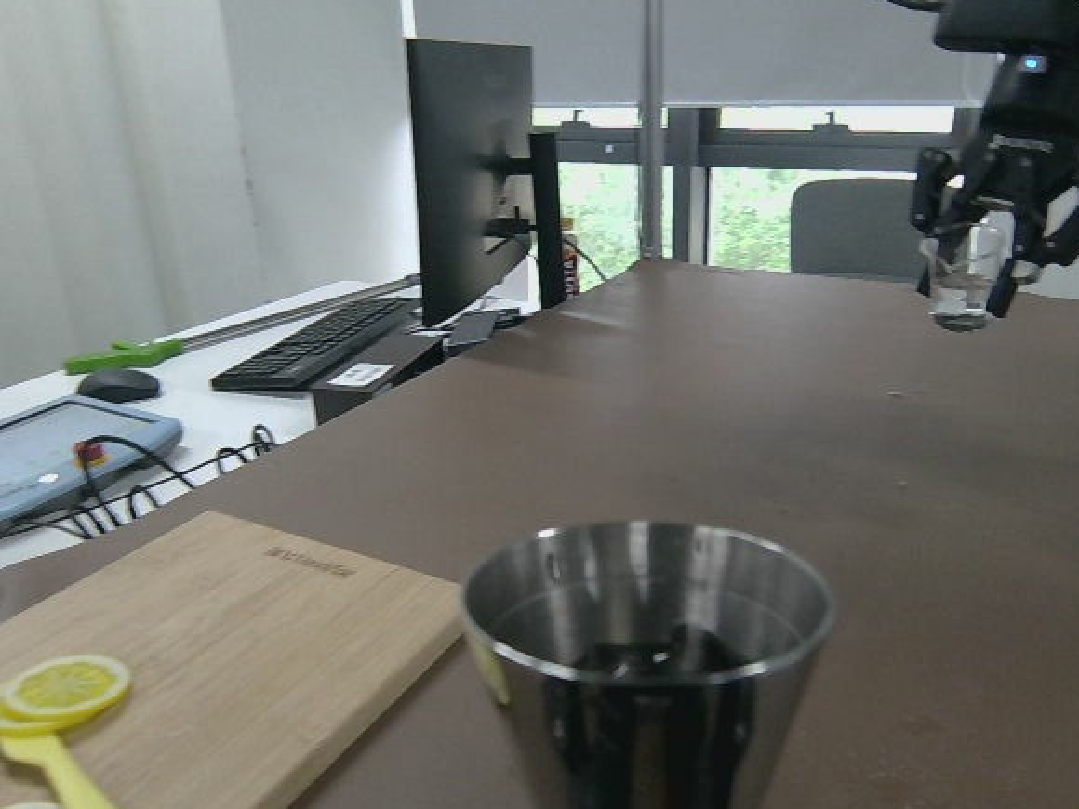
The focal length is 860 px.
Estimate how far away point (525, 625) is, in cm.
12.5
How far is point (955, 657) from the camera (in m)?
0.49
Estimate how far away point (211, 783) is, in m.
0.39
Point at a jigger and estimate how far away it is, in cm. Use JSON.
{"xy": [646, 651], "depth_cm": 12.9}
